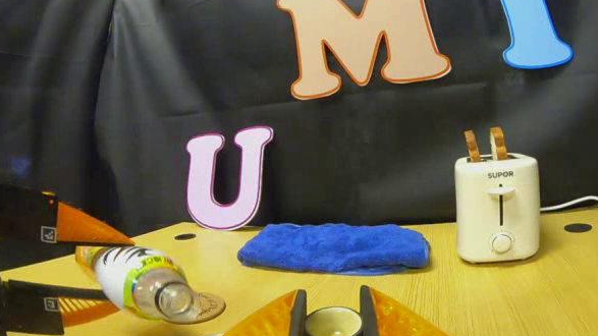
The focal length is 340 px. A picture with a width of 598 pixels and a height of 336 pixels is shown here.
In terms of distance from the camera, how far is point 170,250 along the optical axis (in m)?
0.697

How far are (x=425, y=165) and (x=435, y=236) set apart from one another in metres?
0.196

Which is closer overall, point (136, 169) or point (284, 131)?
point (284, 131)

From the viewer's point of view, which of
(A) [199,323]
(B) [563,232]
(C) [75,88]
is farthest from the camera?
(C) [75,88]

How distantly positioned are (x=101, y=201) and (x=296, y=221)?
85.3 centimetres

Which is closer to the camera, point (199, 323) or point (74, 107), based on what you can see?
point (199, 323)

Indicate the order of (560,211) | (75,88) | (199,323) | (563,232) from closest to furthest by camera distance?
1. (199,323)
2. (563,232)
3. (560,211)
4. (75,88)

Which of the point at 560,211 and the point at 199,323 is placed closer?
the point at 199,323

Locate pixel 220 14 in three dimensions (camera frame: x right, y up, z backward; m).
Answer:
(-0.260, 0.536, -0.902)

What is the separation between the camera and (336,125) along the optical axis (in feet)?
2.565

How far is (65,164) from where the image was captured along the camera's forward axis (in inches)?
39.61

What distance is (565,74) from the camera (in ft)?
1.637

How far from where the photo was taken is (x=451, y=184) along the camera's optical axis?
68.2 cm

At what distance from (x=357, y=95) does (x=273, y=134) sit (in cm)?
24.9

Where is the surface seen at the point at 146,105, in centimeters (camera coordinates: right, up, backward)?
(-55.0, 24.2, -105.8)

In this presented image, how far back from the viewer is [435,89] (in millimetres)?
663

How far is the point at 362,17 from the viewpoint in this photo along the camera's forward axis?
714 mm

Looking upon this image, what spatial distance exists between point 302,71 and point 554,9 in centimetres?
65.4

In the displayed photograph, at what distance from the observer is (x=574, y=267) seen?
0.310m

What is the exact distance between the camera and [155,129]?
1038 mm

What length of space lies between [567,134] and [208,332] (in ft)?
2.488

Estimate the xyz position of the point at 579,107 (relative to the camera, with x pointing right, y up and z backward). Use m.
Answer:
(0.587, 0.139, -0.492)

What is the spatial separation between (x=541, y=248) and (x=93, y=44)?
1.593m
